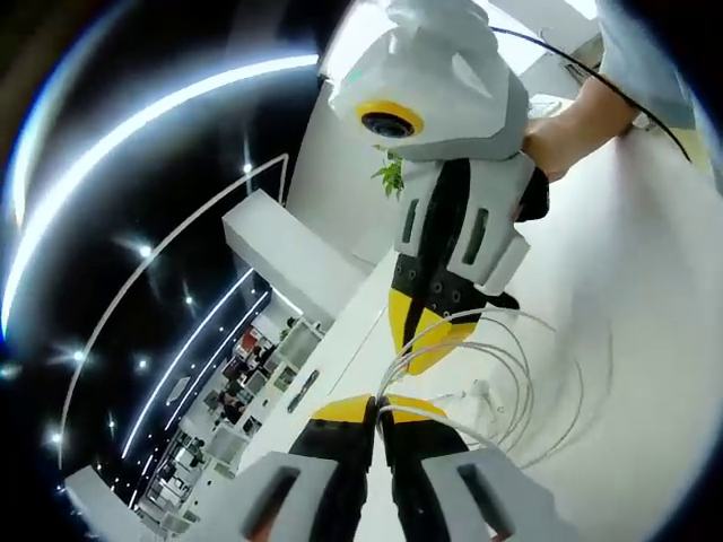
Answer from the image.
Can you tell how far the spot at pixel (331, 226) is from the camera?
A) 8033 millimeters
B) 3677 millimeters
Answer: B
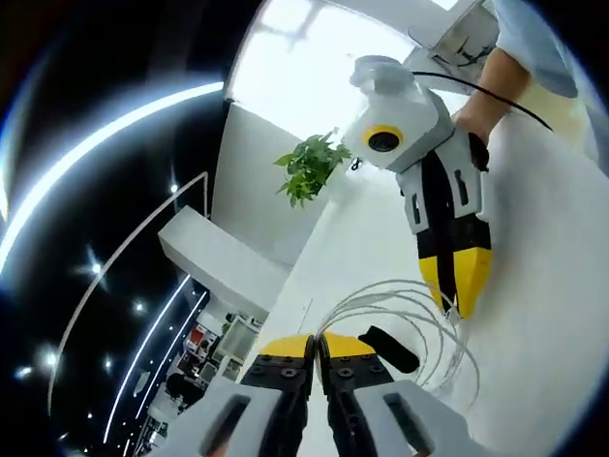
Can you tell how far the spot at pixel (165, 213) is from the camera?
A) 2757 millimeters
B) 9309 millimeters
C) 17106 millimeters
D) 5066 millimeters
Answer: A
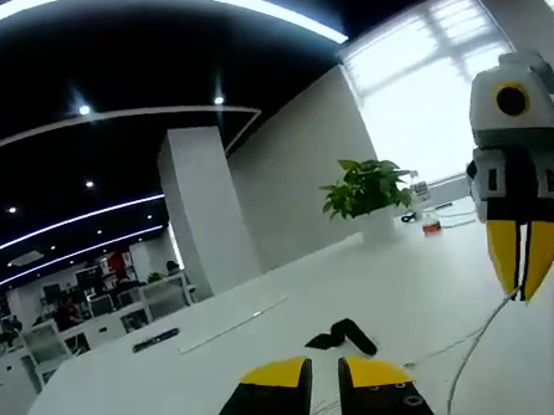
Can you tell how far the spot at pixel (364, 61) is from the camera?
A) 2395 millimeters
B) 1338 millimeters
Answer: A
